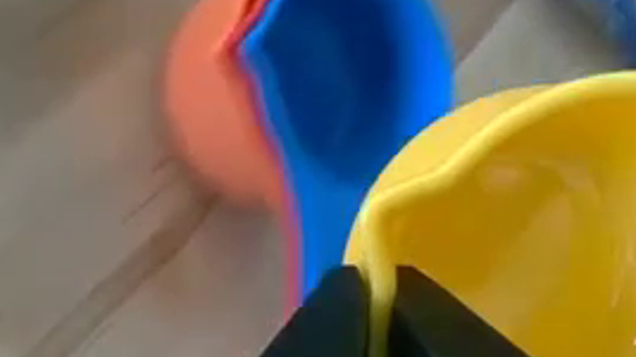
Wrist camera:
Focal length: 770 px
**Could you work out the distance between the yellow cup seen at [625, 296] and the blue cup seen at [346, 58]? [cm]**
roughly 13.9 cm

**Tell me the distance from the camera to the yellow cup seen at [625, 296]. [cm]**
roughly 13.4 cm

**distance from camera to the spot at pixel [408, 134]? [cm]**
roughly 24.6 cm

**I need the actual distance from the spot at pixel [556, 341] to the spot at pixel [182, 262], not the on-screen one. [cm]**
roughly 15.1 cm

